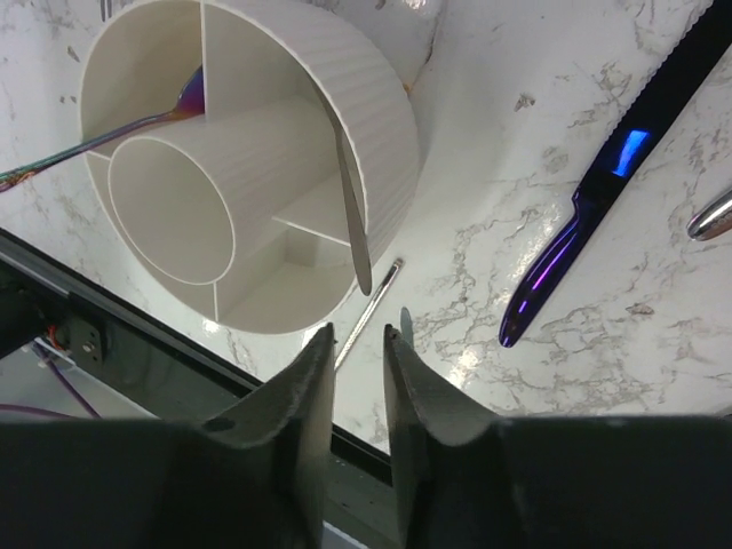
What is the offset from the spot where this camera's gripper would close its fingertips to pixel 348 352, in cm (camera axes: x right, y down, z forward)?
(-1.0, 3.9, 19.6)

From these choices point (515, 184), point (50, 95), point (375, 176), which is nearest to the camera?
point (375, 176)

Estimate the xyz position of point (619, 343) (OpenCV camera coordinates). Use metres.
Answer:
(0.147, 0.039, 0.255)

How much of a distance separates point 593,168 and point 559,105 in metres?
0.034

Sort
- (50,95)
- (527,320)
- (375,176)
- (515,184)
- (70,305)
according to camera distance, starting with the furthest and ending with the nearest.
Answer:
(70,305)
(50,95)
(527,320)
(515,184)
(375,176)

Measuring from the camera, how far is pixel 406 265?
286 millimetres

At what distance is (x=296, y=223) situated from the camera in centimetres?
18.2

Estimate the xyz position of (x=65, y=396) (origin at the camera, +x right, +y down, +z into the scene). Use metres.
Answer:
(-0.371, 0.150, 0.552)

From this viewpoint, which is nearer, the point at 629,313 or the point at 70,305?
the point at 629,313

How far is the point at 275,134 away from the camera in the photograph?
0.191 metres

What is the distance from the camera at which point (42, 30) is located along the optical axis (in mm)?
309

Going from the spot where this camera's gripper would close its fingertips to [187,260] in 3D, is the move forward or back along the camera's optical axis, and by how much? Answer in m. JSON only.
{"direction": "forward", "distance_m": 0.045}

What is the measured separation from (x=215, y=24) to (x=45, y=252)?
1.318 feet

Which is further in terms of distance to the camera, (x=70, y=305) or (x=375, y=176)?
(x=70, y=305)

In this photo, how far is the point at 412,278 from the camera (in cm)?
28.9

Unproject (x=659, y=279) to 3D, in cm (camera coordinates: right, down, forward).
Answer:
(15.3, 0.2, 22.9)

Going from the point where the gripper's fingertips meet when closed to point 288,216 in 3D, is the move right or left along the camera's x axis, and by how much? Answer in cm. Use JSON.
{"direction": "left", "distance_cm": 2.9}

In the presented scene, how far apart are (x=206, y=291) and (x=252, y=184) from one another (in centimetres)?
8.6

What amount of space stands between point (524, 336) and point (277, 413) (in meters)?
0.228

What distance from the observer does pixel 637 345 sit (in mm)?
251

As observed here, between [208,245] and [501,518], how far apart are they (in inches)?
7.33

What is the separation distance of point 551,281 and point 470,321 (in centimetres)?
5.9

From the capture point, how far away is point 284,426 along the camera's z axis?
2.77 inches

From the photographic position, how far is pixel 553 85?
0.206 meters

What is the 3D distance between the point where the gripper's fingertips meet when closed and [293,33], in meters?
0.108

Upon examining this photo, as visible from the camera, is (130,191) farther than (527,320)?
No

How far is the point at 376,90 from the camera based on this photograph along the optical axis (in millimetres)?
181
